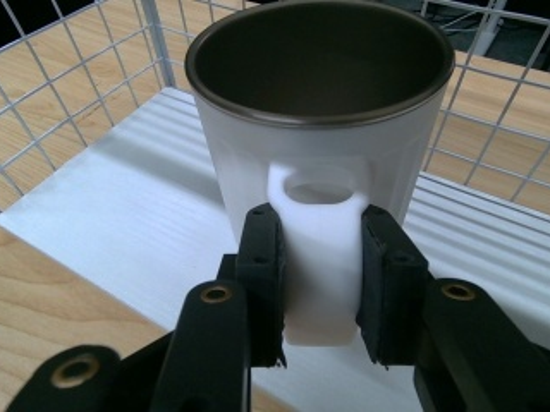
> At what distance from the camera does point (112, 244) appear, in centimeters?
approximately 20.3 centimeters
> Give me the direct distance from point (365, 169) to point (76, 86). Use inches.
approximately 12.8 inches
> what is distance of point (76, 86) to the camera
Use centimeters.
approximately 33.1 centimeters
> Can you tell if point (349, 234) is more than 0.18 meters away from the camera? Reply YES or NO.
NO
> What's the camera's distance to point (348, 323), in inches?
approximately 3.5 inches
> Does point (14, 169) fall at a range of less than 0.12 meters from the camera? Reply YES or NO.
NO
